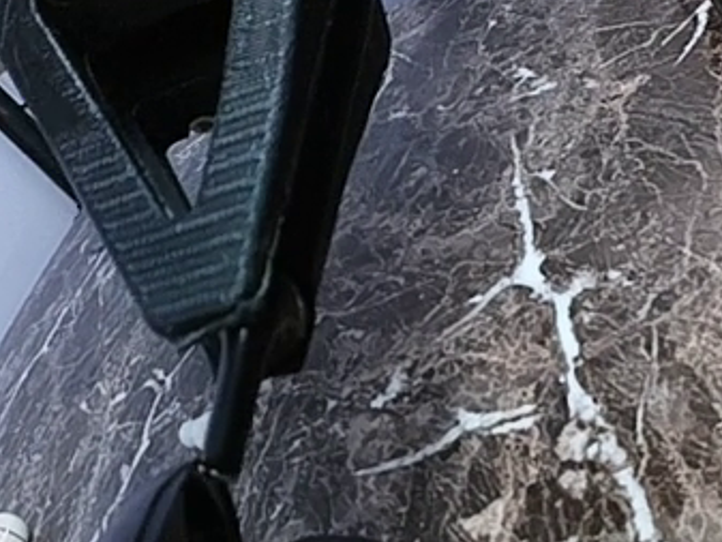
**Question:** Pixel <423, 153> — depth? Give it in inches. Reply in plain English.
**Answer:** Looks like 15.6 in.

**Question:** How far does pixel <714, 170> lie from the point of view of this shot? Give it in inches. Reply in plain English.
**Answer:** Estimated at 9.8 in.

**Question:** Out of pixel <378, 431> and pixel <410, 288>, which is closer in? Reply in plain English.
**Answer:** Pixel <378, 431> is closer to the camera.

